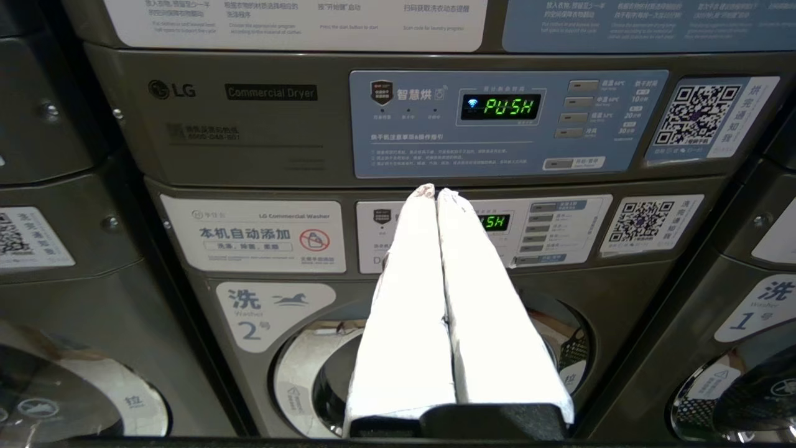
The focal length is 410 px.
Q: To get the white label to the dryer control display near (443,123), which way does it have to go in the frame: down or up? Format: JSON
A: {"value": "up"}
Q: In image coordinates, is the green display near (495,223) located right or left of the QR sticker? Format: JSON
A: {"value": "left"}
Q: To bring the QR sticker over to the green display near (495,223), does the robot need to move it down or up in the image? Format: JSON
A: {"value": "down"}
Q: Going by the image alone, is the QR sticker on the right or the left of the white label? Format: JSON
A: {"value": "right"}
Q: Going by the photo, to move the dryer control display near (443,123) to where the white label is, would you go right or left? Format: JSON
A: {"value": "left"}
